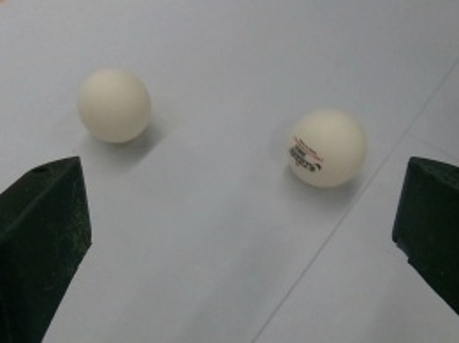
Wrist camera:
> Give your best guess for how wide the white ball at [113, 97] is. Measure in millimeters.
38
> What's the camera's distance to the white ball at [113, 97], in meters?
0.197
